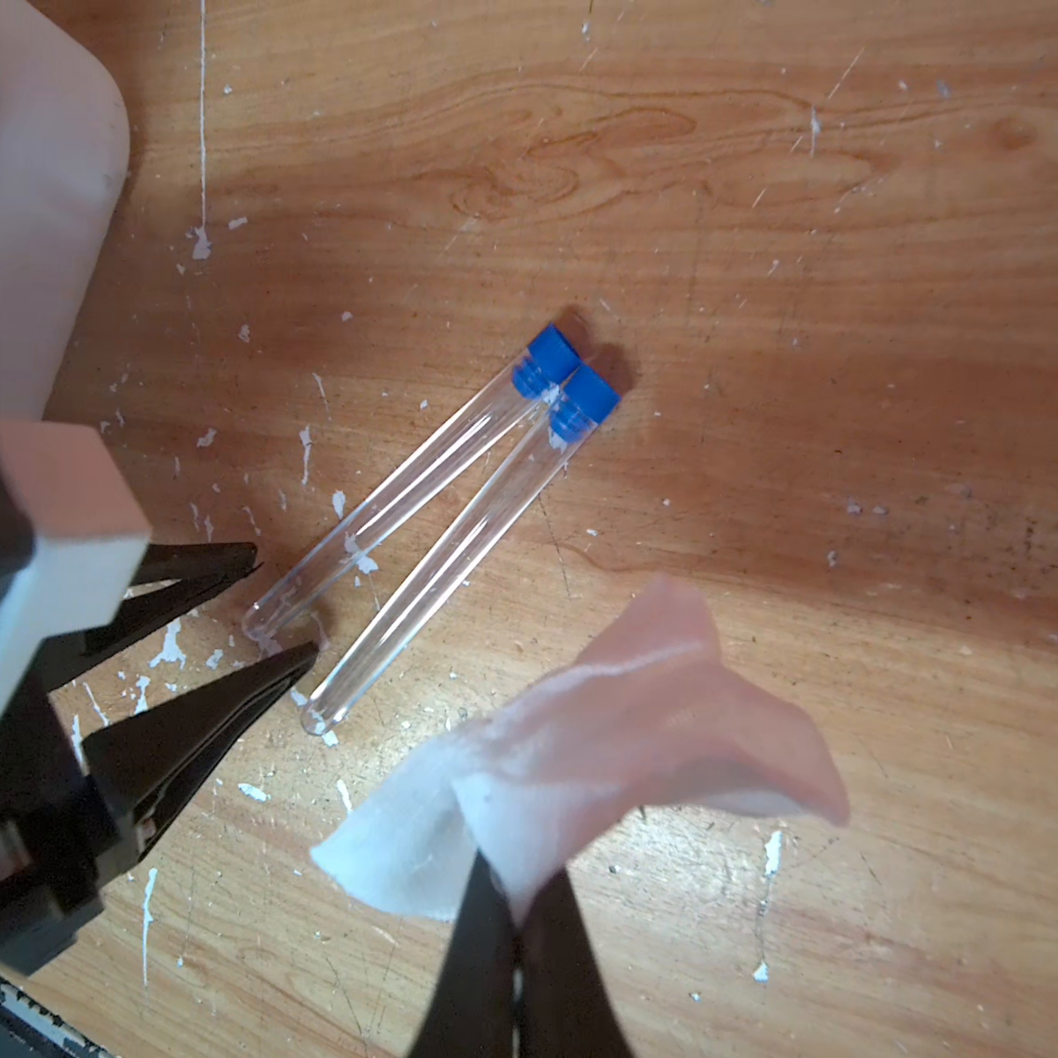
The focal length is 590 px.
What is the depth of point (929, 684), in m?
0.159
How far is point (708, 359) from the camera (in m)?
0.179
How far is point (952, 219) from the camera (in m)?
0.157
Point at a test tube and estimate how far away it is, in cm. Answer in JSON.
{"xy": [587, 398], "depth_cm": 17.9}
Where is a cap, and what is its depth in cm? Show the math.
Pixel: (547, 365)
Edge pixels: (517, 389), (568, 342)
Size in pixels = √((568 − 517)² + (389 − 342)²) = 69 px
Real size ≈ 2.1 cm
Depth = focal length × real size ÷ size in pixels = 590 × 2.1 ÷ 69 = 18.0 cm
